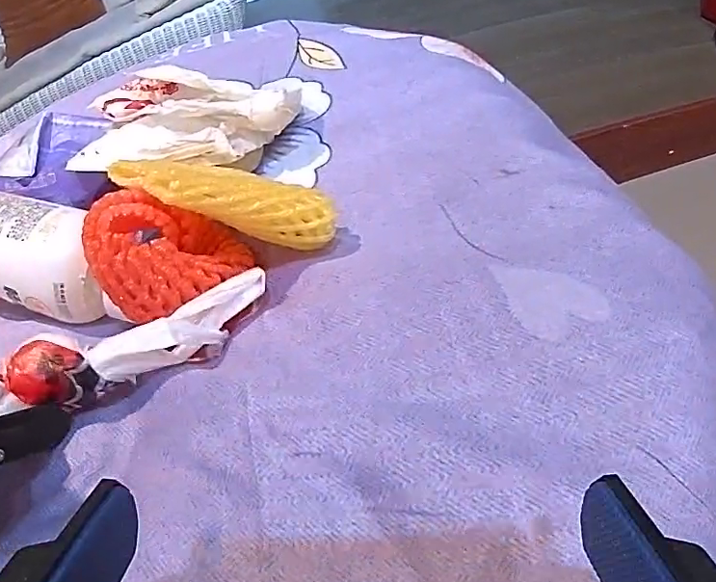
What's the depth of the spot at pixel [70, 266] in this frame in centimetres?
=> 27 cm
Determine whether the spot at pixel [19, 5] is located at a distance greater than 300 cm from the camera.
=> no
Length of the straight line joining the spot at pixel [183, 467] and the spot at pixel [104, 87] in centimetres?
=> 40 cm
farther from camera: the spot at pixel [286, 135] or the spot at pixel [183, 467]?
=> the spot at pixel [286, 135]
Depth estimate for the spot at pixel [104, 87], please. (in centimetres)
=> 47 cm
